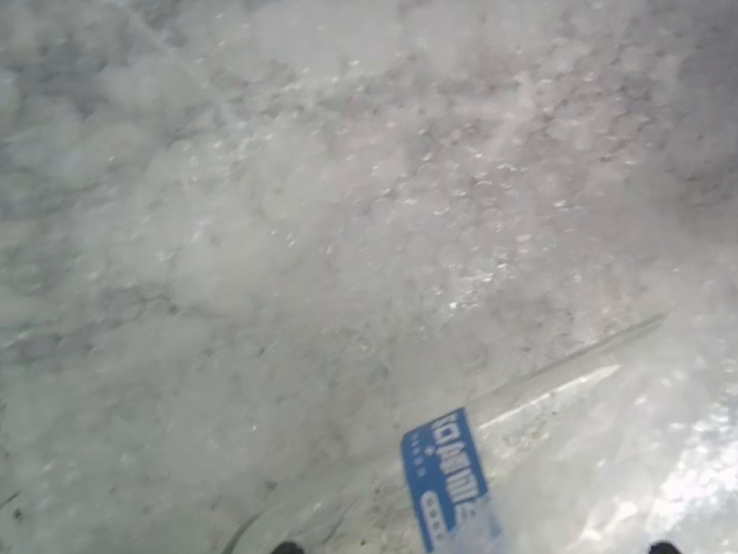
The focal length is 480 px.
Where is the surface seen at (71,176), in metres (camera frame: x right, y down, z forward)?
(-0.101, -0.033, 0.196)

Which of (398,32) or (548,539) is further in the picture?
(398,32)

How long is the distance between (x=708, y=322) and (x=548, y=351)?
0.220 ft

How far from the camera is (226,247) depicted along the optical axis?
0.620 feet

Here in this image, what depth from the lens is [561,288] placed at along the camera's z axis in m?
0.18

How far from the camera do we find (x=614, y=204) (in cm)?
17.8

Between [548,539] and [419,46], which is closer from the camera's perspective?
[548,539]

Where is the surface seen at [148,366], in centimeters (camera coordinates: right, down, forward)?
(-7.4, 3.0, 18.7)

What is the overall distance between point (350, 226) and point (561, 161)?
8.6cm

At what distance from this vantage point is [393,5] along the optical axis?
0.19 meters

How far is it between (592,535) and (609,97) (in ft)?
0.53

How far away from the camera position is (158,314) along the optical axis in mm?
188

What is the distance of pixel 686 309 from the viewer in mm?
171

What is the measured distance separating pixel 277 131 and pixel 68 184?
0.241 ft

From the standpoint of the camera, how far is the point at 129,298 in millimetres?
190

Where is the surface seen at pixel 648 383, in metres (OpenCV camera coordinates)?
(0.109, 0.039, 0.169)

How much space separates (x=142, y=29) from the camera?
0.656ft

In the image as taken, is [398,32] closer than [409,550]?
No

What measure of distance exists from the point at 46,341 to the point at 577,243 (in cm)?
19.2

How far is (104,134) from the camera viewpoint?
0.20 metres

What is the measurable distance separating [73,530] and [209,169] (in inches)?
4.85
